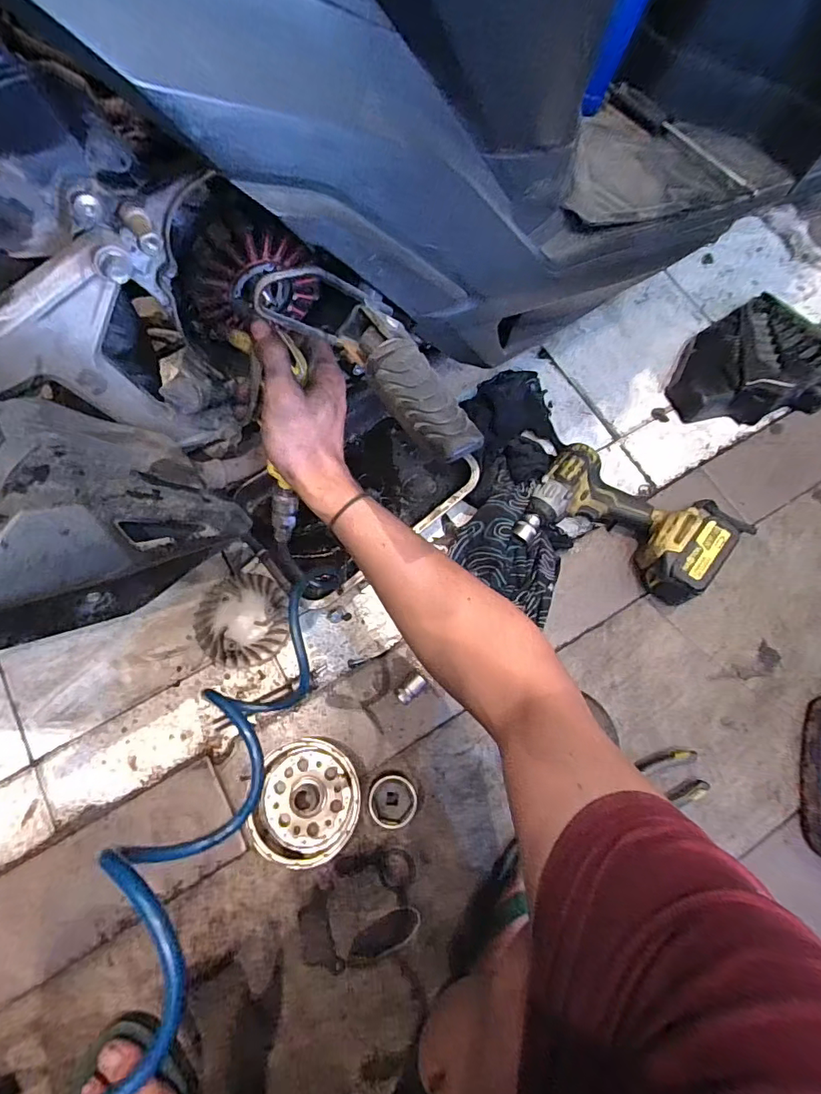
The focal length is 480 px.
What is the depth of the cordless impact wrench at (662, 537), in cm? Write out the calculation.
Edge pixels: (535, 487), (720, 569)
Actual size parallel to the image plane ~ 27.9 cm
Apparent size = sqrt((720 - 535)**2 + (569 - 487)**2) = 202 px
Depth = focal length * actual size / apparent size = 480 * 27.9 / 202 = 66.3 cm
